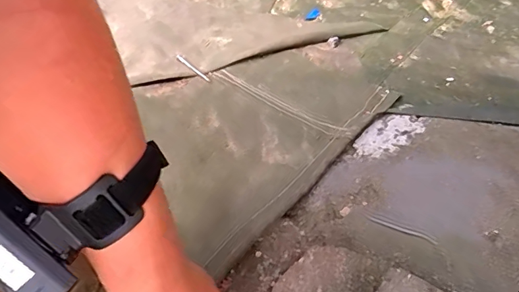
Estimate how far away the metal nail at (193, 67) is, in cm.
73.1
